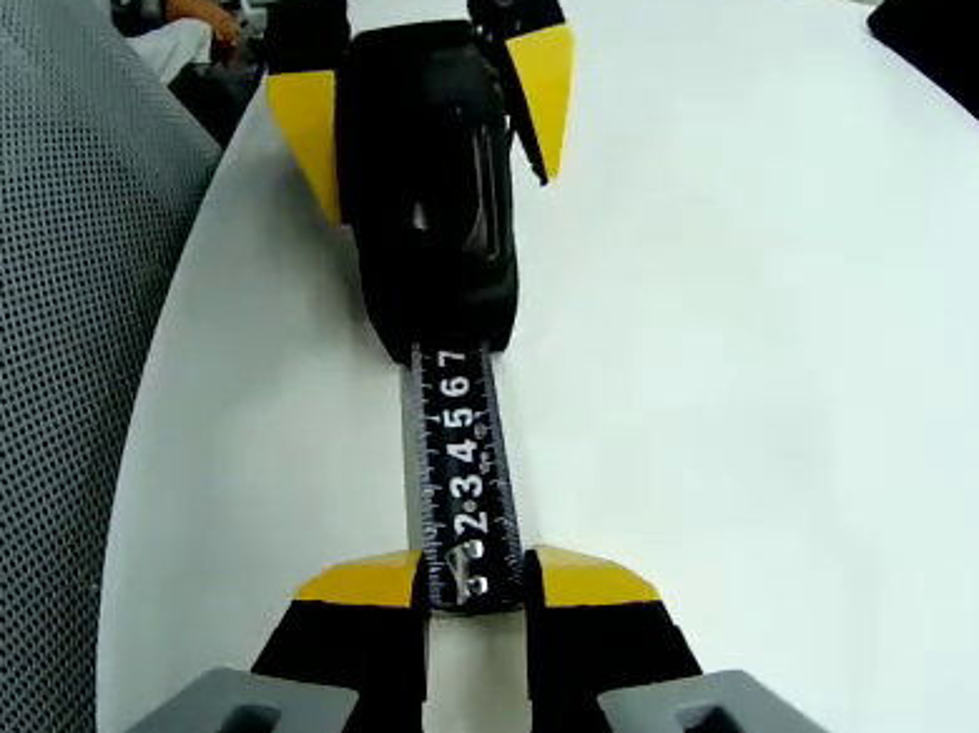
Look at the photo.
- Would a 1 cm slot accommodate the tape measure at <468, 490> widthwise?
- No
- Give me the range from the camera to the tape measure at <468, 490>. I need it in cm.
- 12.7 cm
